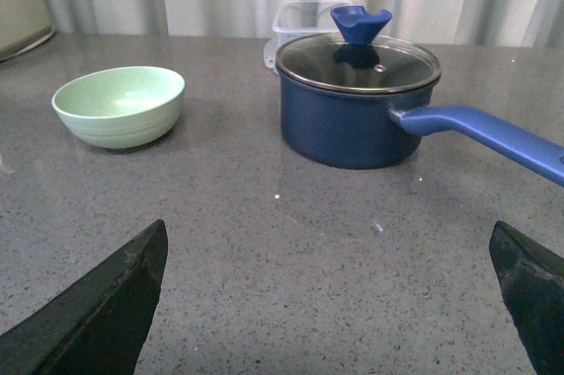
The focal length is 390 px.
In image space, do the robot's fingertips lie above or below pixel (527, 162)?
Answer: below
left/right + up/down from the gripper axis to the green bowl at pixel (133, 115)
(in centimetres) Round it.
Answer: 16 centimetres to the left, 9 centimetres down
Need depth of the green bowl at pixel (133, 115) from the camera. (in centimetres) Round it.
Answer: 37 centimetres
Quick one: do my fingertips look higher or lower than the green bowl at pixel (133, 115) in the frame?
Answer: lower
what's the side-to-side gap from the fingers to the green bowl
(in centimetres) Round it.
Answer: 16 centimetres to the left
